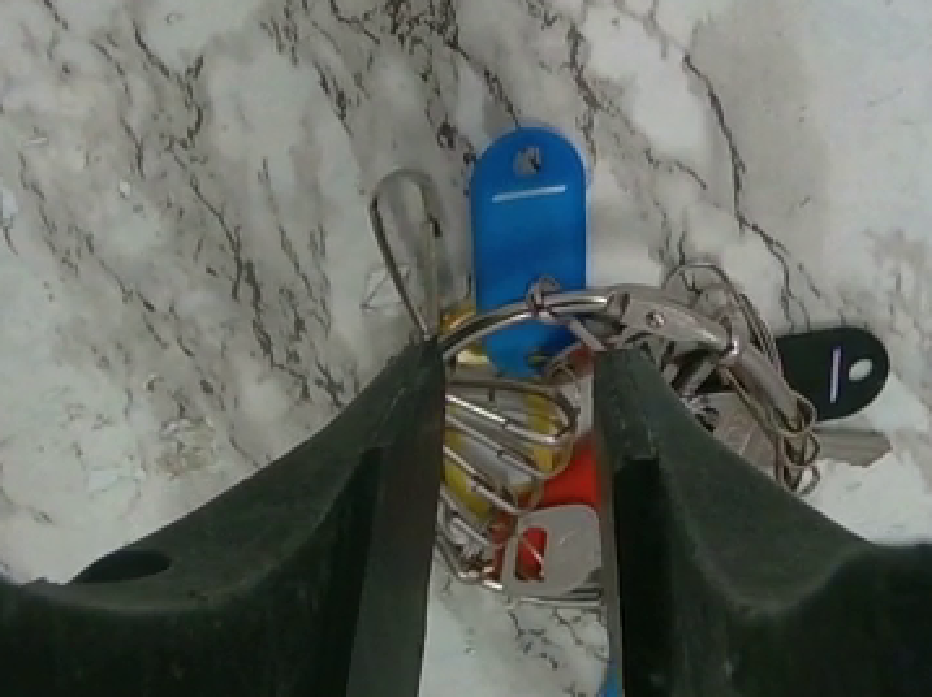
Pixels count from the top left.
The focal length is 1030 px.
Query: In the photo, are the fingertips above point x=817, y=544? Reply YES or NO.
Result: YES
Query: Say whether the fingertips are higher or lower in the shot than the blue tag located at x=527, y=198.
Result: lower
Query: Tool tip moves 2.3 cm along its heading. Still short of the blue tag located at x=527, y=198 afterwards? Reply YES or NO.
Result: YES
